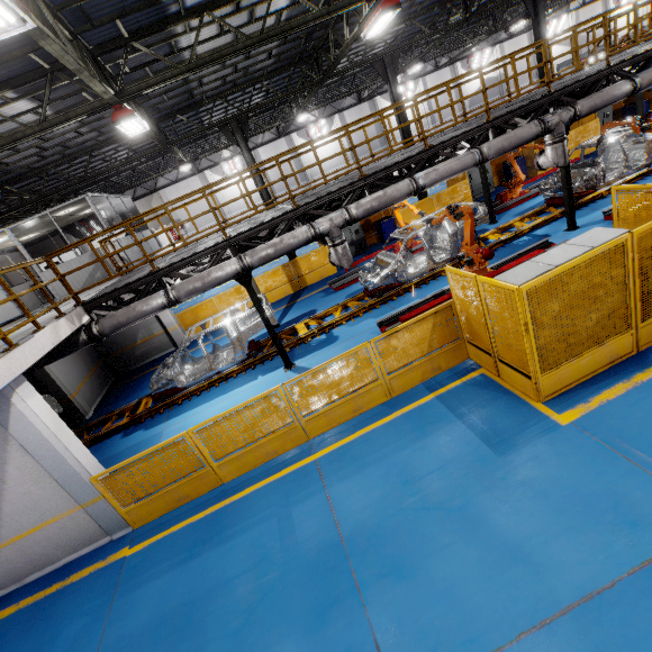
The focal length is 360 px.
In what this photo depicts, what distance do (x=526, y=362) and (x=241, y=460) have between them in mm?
5771

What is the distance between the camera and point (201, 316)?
1725 cm

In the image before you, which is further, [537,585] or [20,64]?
[20,64]

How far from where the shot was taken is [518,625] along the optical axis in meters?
3.83

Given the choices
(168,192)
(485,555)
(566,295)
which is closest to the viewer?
(485,555)

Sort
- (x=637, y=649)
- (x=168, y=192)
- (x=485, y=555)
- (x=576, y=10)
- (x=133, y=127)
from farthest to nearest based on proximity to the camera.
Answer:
(x=576, y=10), (x=168, y=192), (x=133, y=127), (x=485, y=555), (x=637, y=649)

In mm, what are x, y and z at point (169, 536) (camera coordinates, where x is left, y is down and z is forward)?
(2994, 4018, 6828)

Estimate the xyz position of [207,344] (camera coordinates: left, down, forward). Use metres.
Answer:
(5.31, 0.84, 16.01)

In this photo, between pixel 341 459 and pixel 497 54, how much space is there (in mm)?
39857

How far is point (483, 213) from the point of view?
1211cm

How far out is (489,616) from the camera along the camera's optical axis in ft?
13.1

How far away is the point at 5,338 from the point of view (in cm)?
625

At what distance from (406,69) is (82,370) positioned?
2523 cm

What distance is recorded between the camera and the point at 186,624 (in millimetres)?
5209

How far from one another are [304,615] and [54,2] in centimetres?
1084

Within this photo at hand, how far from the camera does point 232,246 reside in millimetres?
9421

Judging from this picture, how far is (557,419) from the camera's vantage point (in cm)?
584

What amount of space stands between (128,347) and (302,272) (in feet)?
29.2

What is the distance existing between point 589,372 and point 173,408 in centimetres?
1108

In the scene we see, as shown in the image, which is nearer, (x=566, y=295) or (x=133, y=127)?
(x=566, y=295)

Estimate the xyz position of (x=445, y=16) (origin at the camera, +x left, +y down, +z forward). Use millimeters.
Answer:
(-6407, -16616, 19369)

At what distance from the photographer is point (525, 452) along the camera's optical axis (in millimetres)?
5549

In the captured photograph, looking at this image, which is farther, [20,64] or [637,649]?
[20,64]
